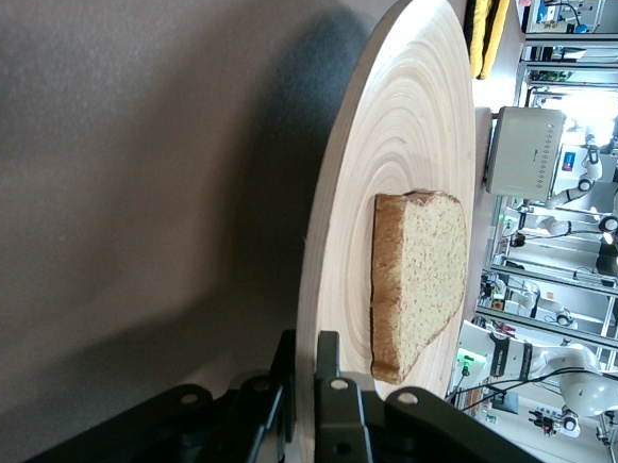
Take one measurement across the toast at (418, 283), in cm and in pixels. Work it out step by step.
Physical size ≈ 10.9 cm
Endpoints: (418, 191), (418, 357)
Size in pixels = 357 − 191 = 166 px
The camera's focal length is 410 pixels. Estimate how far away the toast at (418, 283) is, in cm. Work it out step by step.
Depth = focal length × physical size / size in pixels = 410 × 10.9 / 166 = 26.9 cm
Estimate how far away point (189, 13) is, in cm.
13.3
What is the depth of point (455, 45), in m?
0.27
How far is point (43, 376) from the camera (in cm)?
10.8
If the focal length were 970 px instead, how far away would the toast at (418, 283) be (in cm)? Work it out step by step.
Depth = focal length × physical size / size in pixels = 970 × 10.9 / 166 = 63.7 cm
